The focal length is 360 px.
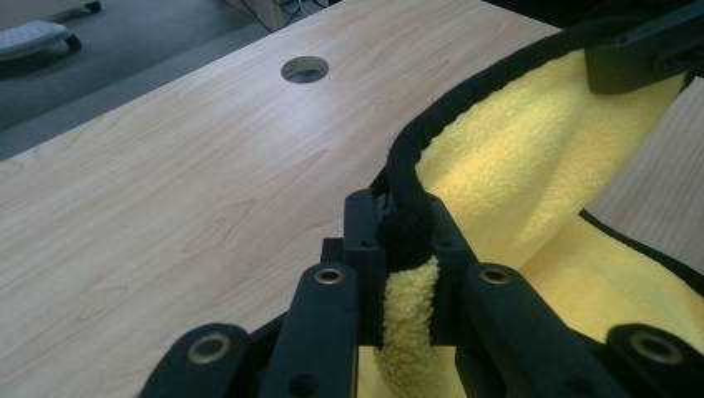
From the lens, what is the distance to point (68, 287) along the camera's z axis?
230mm

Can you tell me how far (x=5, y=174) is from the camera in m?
0.293

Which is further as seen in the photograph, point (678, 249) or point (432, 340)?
point (678, 249)

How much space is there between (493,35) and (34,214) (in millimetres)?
460

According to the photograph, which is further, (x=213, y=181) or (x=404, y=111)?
(x=404, y=111)

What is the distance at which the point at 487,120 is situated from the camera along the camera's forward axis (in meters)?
0.113

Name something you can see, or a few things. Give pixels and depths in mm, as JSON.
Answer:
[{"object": "black hem", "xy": [405, 224], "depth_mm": 78}]

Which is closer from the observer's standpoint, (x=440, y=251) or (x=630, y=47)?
(x=440, y=251)

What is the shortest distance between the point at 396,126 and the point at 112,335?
252mm

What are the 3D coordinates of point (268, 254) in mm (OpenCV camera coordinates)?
(-57, 37, 241)

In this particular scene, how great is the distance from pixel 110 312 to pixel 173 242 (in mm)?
55

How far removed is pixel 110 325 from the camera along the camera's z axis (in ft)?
0.705

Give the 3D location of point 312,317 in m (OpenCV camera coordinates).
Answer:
(-0.007, 0.020, 0.061)

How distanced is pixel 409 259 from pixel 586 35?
0.106 meters

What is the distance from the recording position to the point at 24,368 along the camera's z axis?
0.662ft

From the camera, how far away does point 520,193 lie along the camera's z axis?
129mm

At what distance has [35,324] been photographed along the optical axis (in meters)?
0.217

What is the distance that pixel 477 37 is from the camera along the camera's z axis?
1.302 feet
